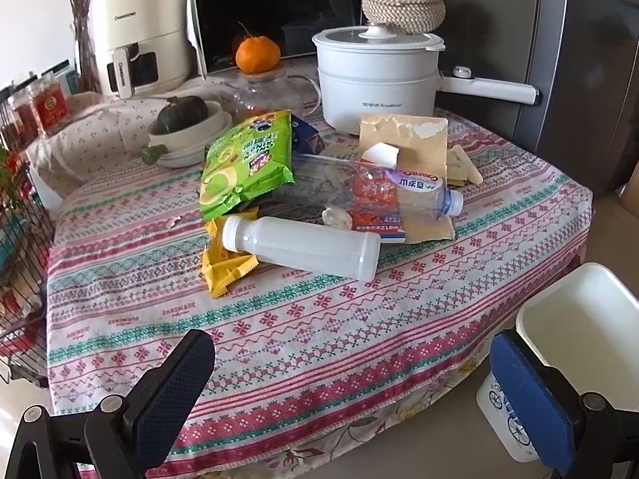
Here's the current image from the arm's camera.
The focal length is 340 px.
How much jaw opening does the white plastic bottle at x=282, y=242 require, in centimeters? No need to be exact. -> I'd say 5 centimeters.
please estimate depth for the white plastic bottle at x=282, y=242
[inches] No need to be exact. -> I'd estimate 13 inches.
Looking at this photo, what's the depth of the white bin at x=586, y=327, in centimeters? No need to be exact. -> It's roughly 44 centimeters from the lens.
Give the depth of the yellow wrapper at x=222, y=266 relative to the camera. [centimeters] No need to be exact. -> Depth: 33 centimeters.
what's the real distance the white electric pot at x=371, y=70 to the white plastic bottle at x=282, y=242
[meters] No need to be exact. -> Estimated: 0.32 meters.
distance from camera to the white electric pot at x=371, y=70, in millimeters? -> 475 millimeters from the camera.
